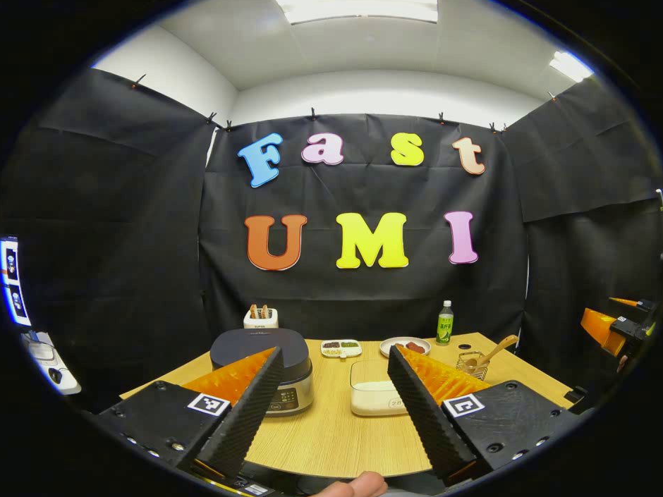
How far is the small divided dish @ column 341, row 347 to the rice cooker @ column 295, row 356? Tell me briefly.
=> Roughly 49.0 cm.
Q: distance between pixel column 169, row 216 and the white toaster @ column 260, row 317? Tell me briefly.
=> Roughly 71.5 cm.
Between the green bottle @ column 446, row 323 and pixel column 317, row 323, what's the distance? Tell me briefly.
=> About 60.0 cm, straight-line.
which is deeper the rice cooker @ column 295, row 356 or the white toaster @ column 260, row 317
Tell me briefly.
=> I think the white toaster.
